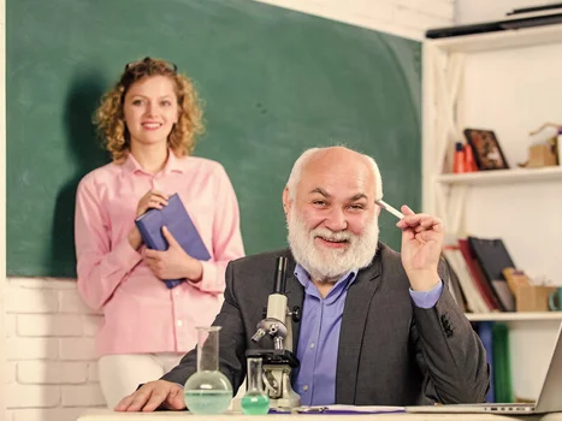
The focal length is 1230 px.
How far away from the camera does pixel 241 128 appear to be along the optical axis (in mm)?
5544

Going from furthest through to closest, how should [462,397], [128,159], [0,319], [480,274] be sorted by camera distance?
1. [480,274]
2. [128,159]
3. [0,319]
4. [462,397]

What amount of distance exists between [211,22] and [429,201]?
1580mm

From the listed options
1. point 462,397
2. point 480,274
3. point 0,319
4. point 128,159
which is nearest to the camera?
point 462,397

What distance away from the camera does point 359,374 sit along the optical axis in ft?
11.1

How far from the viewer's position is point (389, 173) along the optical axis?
20.3 ft

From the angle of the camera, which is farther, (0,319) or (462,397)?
(0,319)

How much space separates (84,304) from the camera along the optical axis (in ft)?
16.1

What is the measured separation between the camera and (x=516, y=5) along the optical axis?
6371mm

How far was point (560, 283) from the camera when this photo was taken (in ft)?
20.0

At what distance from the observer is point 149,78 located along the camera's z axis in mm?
4902

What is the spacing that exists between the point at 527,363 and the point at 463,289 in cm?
52

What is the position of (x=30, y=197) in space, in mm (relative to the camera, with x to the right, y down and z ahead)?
(-967, -49, 4768)

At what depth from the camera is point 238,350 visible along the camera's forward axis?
11.5 feet

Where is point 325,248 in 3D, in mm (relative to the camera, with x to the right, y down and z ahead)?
(129, 110, 3570)

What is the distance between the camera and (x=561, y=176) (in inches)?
239

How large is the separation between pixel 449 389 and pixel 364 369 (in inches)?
11.6

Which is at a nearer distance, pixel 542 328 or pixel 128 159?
pixel 128 159

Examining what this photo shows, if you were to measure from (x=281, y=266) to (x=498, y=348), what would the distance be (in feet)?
9.87

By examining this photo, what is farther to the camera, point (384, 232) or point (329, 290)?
point (384, 232)

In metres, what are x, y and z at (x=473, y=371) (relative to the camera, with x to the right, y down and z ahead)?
(0.50, 0.41, 3.17)

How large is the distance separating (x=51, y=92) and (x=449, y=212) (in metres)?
2.39

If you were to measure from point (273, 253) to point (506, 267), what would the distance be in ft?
8.71
